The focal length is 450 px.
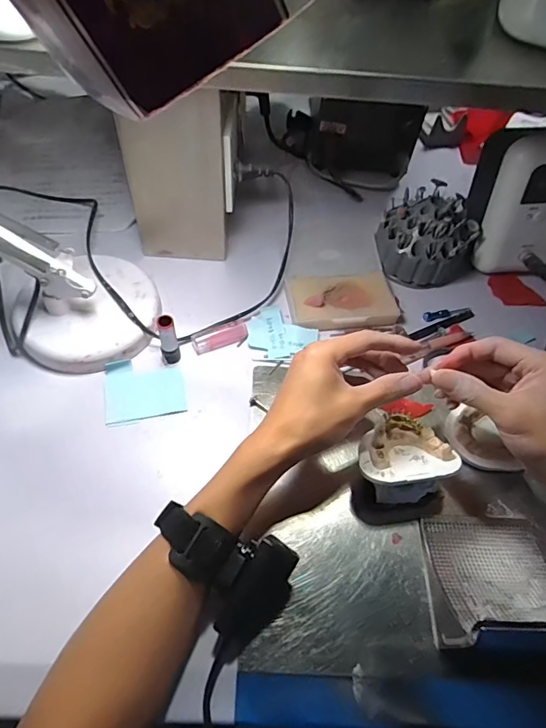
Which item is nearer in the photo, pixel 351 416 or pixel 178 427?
pixel 351 416

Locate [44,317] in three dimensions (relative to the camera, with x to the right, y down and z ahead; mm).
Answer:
(-229, -47, 453)

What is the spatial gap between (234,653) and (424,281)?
16.63 inches

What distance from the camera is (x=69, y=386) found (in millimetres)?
439

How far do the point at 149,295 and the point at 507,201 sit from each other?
0.391 meters

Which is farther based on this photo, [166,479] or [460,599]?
[166,479]

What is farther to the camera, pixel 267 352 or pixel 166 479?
pixel 267 352

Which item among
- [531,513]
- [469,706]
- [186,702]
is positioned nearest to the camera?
[186,702]

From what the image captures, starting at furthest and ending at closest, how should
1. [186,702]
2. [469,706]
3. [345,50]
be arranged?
[345,50], [469,706], [186,702]

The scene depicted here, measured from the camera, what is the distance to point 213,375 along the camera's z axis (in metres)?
0.464

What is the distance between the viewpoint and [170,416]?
1.424ft

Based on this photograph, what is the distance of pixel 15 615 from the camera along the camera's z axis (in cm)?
33.7

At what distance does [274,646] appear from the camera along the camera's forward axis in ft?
1.097

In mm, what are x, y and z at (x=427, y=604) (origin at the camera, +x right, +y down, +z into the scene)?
(122, 189, 356)

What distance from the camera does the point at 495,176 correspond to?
0.492 metres

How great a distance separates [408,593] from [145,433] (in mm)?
264

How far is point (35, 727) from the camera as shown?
0.253 metres

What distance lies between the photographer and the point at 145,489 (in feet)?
1.284

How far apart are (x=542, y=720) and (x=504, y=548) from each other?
12.8cm

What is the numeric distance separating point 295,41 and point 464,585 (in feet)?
1.903

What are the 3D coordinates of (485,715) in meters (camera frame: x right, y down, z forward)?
(0.165, 0.273, 0.350)

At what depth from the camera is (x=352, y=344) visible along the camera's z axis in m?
0.344

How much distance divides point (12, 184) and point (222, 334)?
368 mm
